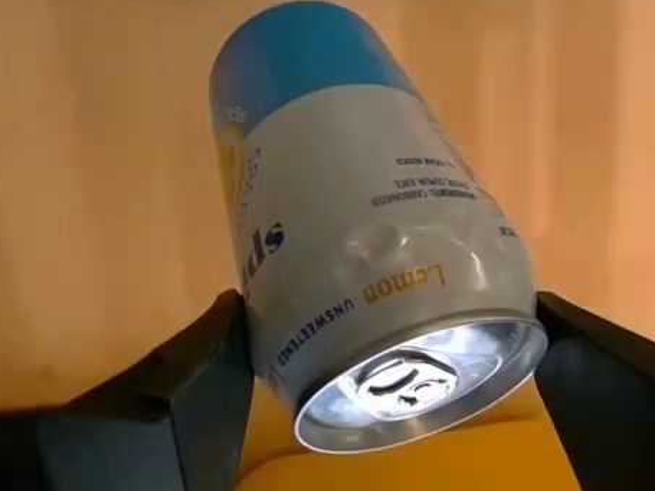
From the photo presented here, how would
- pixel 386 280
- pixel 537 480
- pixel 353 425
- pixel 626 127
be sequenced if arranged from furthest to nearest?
pixel 626 127
pixel 537 480
pixel 353 425
pixel 386 280

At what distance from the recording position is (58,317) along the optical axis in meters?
0.287

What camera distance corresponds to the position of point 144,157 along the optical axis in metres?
0.273

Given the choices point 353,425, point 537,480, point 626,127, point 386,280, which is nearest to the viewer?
point 386,280

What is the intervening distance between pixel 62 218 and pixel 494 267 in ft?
0.865

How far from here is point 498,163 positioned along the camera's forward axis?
28.9 centimetres

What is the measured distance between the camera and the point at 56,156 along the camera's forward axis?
269 millimetres

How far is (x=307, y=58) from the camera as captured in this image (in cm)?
12.1

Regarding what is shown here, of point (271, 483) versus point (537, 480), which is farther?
point (271, 483)

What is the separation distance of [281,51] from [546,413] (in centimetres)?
31.3

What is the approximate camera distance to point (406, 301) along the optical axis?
8.3 centimetres

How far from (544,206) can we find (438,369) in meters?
0.237

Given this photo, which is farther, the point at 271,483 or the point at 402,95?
the point at 271,483

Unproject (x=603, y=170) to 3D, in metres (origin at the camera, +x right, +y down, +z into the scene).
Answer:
(0.183, -0.049, 0.295)

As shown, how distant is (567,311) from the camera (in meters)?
0.094

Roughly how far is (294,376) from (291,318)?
1.1 cm

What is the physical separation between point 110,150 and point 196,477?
9.41 inches

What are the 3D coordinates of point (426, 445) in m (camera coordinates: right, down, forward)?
(0.066, 0.133, 0.304)

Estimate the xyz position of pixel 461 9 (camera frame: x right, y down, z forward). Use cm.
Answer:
(7.9, -14.0, 26.9)

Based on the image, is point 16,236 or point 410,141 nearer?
point 410,141

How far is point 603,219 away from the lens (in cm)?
30.1

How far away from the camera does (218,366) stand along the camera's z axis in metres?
0.080

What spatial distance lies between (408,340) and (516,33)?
261mm
